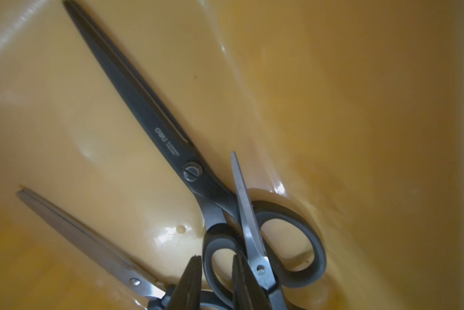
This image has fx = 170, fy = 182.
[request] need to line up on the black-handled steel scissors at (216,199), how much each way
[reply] left by 0.2 cm and up by 3.2 cm
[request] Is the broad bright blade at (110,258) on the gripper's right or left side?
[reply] left
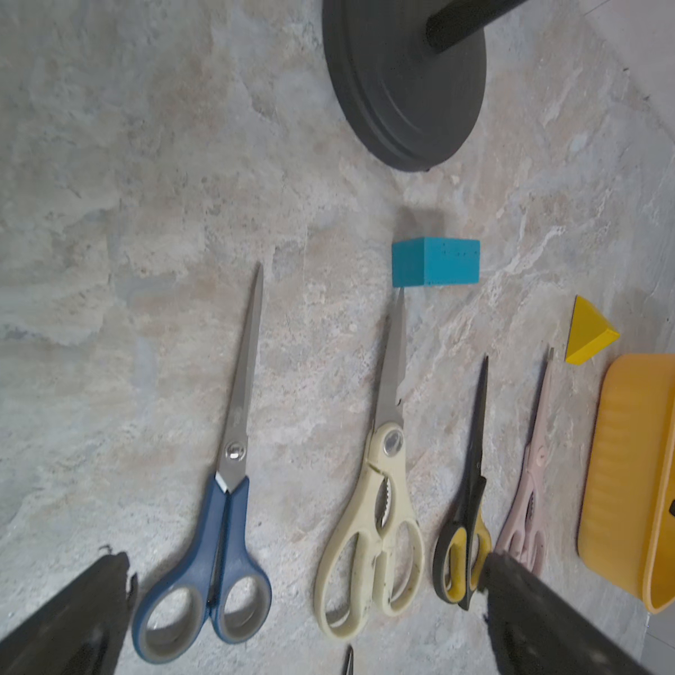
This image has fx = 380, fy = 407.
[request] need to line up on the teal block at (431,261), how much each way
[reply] right by 6.6 cm and up by 3.7 cm
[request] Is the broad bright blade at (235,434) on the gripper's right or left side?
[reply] left
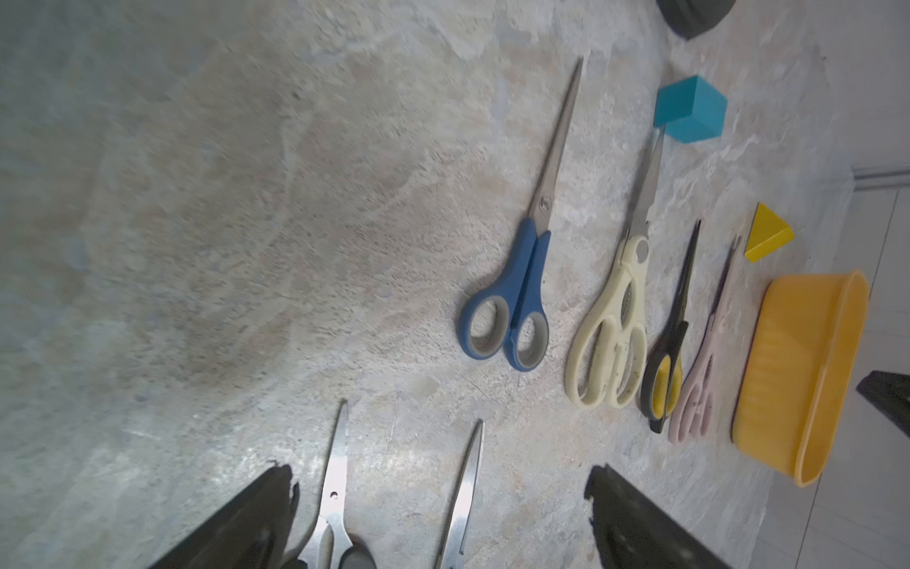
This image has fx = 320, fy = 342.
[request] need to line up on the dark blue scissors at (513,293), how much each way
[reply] right by 3.8 cm and up by 1.1 cm
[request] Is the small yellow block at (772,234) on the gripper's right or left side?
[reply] right
